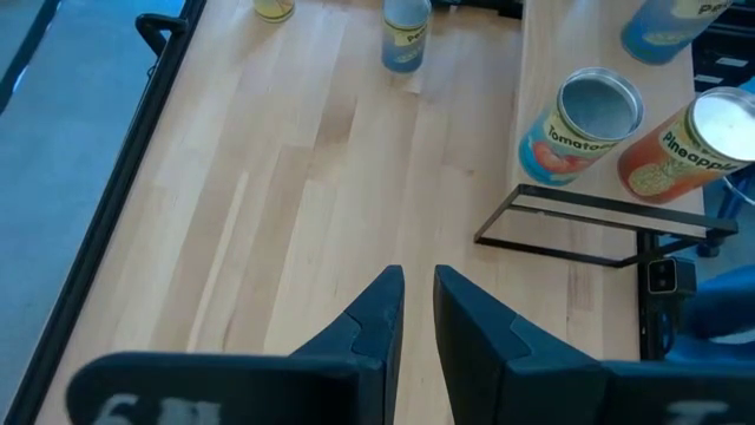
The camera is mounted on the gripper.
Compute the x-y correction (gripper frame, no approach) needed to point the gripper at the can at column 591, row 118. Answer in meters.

It's 0.161 meters right and 0.025 meters up in the gripper's frame.

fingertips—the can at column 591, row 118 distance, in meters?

roughly 0.276 meters

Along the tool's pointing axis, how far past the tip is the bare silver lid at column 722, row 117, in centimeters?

22.6 centimeters from the fingertips.

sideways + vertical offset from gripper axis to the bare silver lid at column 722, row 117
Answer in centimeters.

Move 27.1 centimeters right and 2.6 centimeters up.

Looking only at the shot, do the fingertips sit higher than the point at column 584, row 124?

No.

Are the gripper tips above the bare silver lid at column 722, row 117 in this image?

No.

